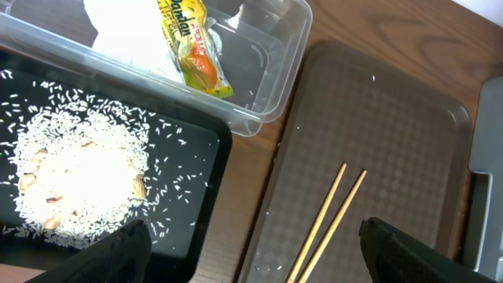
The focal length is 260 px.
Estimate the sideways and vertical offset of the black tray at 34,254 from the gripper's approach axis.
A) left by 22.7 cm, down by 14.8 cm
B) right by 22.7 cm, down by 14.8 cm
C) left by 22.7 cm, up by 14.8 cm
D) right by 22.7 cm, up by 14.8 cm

A)

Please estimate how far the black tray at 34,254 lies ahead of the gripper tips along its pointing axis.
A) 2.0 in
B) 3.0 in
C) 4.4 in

C)

